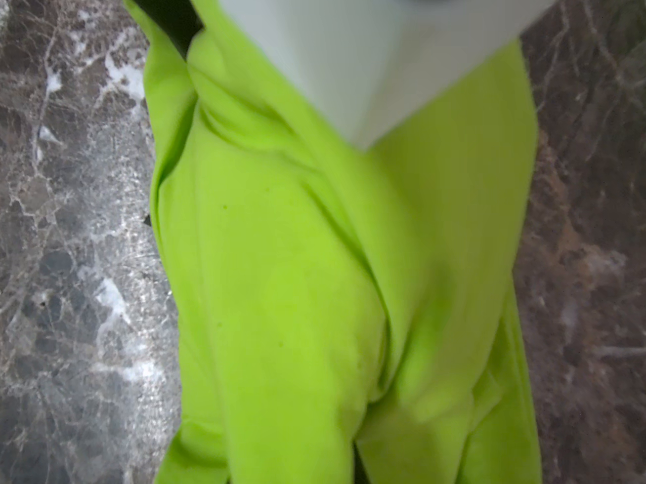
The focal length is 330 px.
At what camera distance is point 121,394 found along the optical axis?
122mm

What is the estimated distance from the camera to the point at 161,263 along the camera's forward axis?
0.427 ft

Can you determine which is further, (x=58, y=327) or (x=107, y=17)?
(x=107, y=17)

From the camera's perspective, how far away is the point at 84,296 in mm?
126

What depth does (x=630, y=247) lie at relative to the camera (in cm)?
14.8

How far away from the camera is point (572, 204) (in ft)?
0.490

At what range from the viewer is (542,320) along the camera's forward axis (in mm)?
140

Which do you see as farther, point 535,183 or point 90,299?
point 535,183

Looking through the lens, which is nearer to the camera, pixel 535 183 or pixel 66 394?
pixel 66 394

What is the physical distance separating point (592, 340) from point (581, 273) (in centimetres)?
2.4

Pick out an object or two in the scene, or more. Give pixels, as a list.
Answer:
- cloth (307,286)

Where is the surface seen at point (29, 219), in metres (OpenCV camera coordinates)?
(-0.125, -0.009, 0.129)

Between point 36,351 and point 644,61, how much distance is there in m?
0.283

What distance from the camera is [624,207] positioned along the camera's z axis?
0.496 feet

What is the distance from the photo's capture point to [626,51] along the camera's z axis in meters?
0.163

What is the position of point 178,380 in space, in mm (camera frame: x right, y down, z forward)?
(-57, 51, 125)

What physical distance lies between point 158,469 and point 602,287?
0.612 feet

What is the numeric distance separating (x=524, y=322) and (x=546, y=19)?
0.127 meters
